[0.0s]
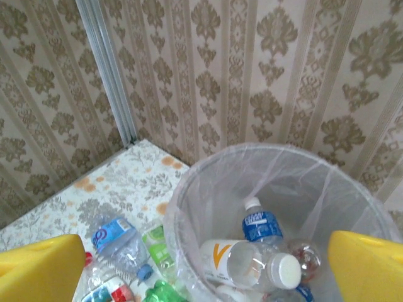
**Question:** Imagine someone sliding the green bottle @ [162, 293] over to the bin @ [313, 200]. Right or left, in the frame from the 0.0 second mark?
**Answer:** Right

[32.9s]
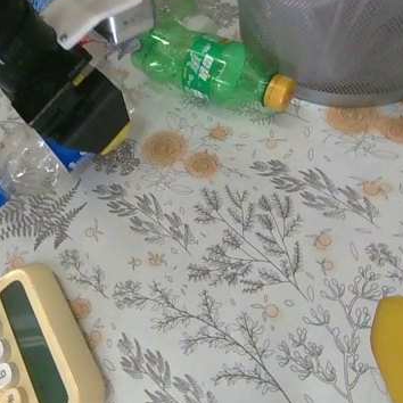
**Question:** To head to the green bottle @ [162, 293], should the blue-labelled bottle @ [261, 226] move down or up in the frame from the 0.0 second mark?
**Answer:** Down

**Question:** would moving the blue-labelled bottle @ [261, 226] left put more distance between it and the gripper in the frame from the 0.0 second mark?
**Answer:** No

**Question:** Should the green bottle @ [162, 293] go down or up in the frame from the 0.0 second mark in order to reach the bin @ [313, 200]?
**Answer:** Up

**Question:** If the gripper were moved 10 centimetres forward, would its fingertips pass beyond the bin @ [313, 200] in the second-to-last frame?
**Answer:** No

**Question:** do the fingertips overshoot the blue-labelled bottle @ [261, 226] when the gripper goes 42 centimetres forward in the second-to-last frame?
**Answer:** Yes

